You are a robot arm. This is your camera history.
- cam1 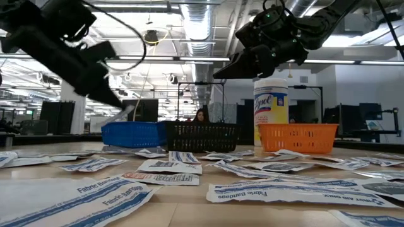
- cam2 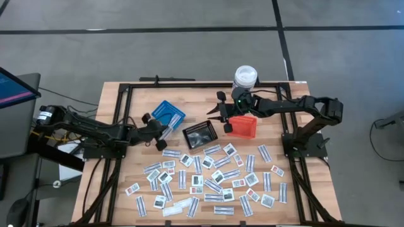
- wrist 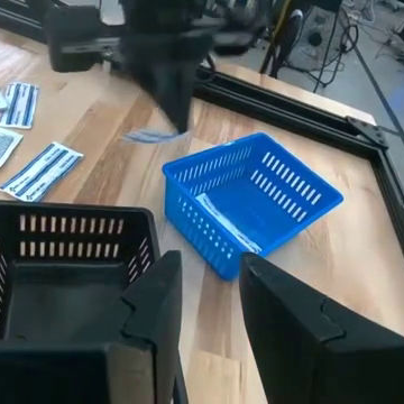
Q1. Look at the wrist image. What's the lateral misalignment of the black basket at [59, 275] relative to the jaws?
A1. left: 100 mm

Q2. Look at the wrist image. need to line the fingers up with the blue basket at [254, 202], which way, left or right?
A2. right

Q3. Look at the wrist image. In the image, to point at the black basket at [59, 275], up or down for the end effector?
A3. down

